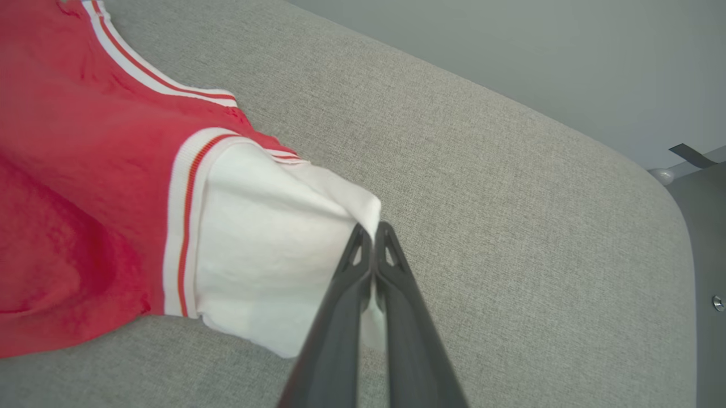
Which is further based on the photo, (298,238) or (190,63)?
(190,63)

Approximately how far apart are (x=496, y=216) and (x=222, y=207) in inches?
7.43

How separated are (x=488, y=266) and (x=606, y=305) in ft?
0.345

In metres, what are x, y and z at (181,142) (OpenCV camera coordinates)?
(-0.081, -0.027, 0.124)

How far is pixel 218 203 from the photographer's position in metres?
0.127

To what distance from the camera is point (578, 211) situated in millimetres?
231

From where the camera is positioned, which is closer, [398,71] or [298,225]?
[298,225]

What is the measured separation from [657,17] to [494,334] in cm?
37.9

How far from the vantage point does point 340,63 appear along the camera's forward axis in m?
0.243

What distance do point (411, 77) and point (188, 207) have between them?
212 millimetres

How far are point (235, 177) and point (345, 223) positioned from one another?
0.052m

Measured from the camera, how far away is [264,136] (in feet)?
0.646

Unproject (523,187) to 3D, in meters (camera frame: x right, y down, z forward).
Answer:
(0.133, -0.013, 0.228)

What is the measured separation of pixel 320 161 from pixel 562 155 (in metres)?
0.223

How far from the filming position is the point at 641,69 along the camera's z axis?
326 millimetres

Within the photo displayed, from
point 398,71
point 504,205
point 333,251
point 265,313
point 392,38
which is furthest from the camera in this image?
point 392,38

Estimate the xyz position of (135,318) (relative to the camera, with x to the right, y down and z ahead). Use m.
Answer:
(-0.129, 0.066, 0.155)

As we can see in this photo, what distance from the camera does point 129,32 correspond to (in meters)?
0.213

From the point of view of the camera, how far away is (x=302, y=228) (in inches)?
4.69

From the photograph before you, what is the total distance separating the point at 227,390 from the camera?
0.494ft

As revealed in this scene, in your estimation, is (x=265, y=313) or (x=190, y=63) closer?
(x=265, y=313)

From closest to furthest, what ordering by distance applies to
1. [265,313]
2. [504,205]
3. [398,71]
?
[265,313]
[504,205]
[398,71]

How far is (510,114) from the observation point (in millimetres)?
261
